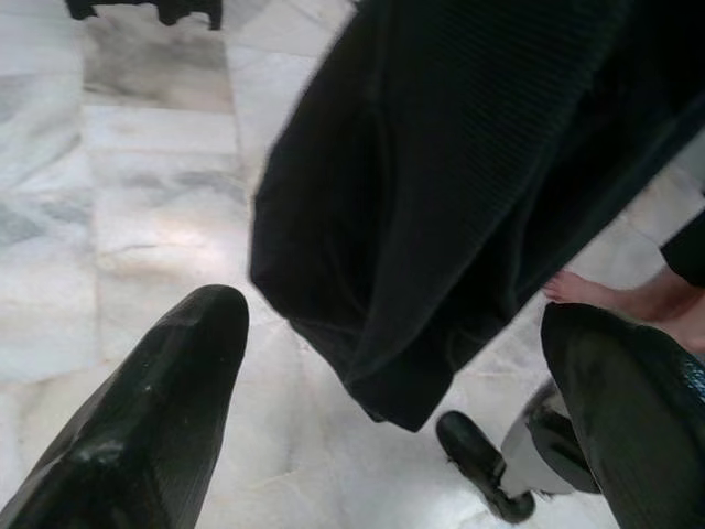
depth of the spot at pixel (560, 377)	3.6 inches
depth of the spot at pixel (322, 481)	26.6 inches
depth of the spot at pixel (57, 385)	26.3 inches
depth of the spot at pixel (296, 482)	26.3 inches
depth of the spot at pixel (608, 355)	3.0 inches
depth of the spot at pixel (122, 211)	31.7 inches
